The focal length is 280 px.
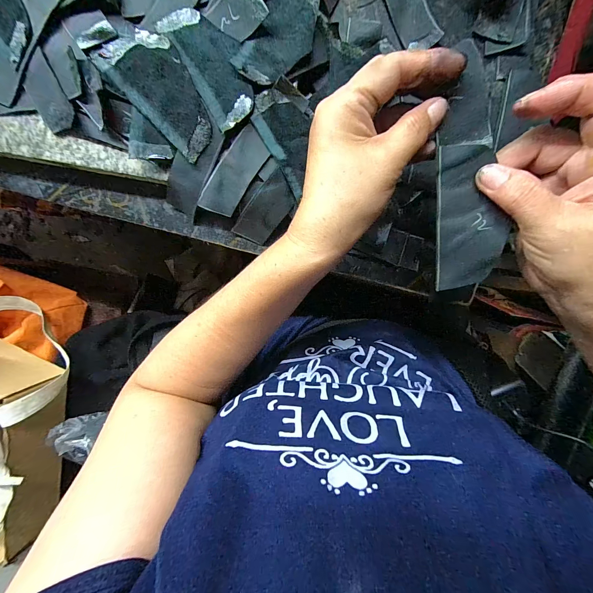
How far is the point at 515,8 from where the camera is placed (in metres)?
0.231

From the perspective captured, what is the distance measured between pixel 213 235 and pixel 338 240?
0.457ft

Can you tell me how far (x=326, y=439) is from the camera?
0.613ft

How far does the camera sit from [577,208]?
6.07 inches

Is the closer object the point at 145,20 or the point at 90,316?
the point at 145,20

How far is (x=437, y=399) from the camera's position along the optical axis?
22.3cm

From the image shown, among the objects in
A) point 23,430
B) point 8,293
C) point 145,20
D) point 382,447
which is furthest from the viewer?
point 8,293

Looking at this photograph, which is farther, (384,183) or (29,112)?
(29,112)

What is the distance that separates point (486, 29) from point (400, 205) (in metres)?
0.159

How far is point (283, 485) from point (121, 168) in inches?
10.54

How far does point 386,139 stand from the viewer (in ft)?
0.532

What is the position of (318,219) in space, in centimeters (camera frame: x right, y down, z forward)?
(1.3, -4.6, 16.9)

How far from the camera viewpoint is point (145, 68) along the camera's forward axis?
0.210 m

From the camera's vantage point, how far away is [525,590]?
0.127 meters

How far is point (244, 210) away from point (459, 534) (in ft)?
0.841

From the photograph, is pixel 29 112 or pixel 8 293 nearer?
pixel 29 112

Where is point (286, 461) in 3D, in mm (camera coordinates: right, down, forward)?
(-6, 101, 173)

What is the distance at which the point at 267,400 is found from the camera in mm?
213

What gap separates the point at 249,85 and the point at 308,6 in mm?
74

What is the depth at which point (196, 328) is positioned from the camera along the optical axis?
0.228 meters

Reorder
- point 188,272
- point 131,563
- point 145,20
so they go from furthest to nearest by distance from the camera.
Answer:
1. point 188,272
2. point 145,20
3. point 131,563

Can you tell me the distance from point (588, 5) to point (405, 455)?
1.493m

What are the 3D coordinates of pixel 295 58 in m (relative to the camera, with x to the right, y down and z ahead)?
(-0.001, -0.185, 0.218)
